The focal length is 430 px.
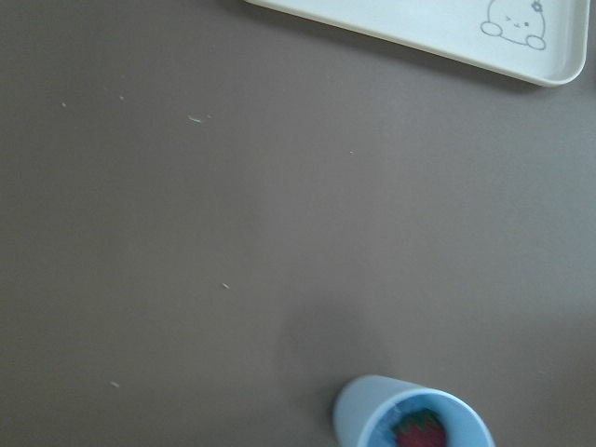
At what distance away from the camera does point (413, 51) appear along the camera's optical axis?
344mm

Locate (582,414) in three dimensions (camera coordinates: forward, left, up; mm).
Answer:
(329, -217, -145)

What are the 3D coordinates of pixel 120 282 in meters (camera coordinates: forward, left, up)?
(0.288, 0.118, -0.038)

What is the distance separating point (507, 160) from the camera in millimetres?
346

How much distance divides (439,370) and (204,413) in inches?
6.62

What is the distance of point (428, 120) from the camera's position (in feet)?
1.112

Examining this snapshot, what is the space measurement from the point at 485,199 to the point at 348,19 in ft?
0.578

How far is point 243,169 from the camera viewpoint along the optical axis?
1.020 feet

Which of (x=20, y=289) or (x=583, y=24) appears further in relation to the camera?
(x=583, y=24)

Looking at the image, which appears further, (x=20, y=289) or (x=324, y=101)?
(x=324, y=101)

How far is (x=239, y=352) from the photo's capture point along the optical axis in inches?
11.59

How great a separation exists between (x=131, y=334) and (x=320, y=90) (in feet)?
0.719

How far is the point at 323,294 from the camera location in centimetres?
30.9

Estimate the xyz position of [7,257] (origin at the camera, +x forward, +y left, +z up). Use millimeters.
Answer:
(279, 188, -20)

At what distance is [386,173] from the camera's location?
328 mm

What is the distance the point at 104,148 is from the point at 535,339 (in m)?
0.345

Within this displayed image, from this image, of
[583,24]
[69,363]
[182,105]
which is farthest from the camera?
[583,24]

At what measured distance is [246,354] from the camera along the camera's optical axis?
11.61 inches

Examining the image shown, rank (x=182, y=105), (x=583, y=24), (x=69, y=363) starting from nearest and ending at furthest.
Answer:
(x=69, y=363) < (x=182, y=105) < (x=583, y=24)

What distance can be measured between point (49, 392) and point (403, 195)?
0.275m

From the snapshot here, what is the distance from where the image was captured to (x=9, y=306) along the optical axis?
0.903 feet

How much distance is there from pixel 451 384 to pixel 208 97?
0.896 ft

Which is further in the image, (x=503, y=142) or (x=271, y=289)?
(x=503, y=142)
